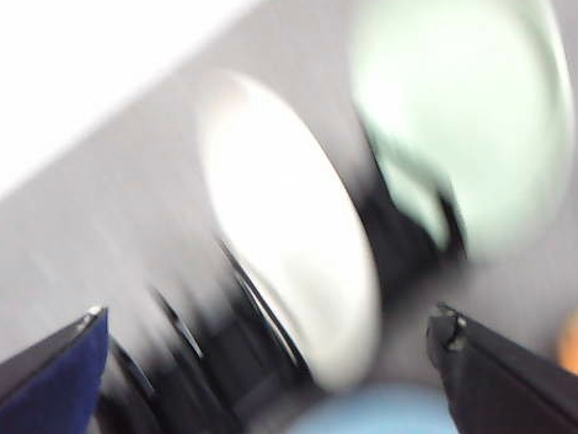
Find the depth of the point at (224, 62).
71.9 cm

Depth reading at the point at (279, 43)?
69.7 cm

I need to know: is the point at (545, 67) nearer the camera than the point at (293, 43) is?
Yes

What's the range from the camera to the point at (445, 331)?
10.9 cm

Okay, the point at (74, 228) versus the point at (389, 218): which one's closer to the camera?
The point at (389, 218)

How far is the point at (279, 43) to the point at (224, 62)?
7.7 cm

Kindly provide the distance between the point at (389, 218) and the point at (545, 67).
16.3 cm

